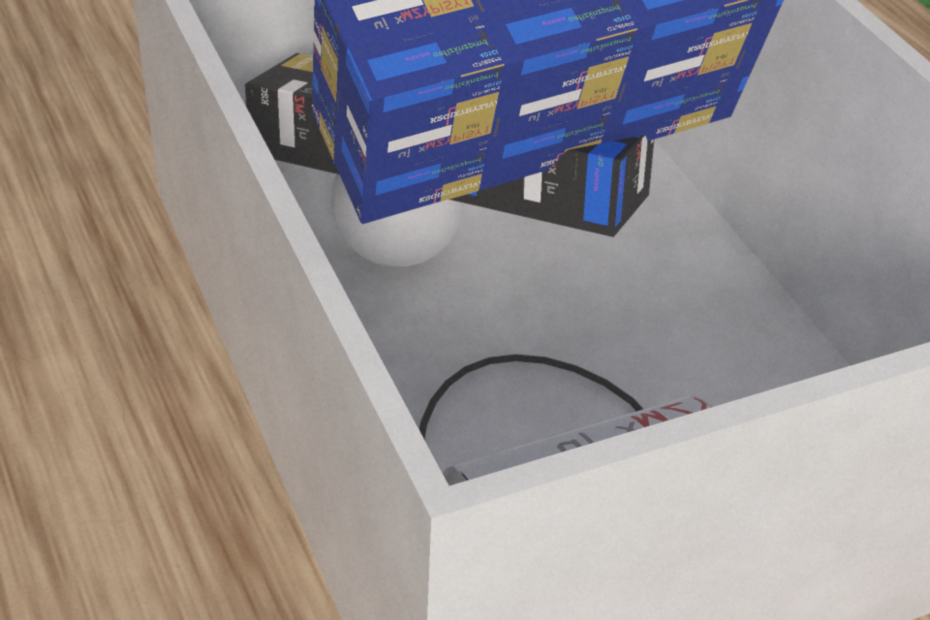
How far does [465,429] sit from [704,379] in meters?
0.126

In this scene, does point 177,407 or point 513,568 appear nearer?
point 513,568

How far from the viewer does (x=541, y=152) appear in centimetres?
62.7

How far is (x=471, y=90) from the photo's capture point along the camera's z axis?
563 mm

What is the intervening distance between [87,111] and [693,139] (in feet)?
1.191

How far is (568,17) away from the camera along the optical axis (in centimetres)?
57.1

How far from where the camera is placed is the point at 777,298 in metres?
0.758

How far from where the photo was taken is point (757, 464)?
480 millimetres

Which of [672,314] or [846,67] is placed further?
[672,314]

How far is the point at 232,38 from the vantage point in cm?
75.0

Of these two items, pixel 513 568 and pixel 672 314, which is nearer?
pixel 513 568

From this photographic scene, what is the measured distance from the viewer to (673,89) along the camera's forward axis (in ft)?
2.052

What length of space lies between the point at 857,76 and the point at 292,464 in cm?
31.4

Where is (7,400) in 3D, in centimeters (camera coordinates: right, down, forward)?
(-22.0, 4.4, 68.5)

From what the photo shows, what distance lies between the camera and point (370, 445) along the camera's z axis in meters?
0.476

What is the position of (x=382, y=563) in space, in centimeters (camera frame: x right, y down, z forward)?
(-2.9, 8.9, 50.3)

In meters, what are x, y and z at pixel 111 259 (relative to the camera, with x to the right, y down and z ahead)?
(-0.189, -0.027, 0.764)

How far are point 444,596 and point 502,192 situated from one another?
251mm

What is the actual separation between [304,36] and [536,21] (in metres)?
0.232

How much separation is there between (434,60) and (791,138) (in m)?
0.245

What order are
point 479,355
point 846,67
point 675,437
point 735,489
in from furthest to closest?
point 479,355 > point 846,67 > point 735,489 > point 675,437

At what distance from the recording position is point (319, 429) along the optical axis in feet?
1.802

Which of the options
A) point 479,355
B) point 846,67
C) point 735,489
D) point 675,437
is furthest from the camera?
point 479,355
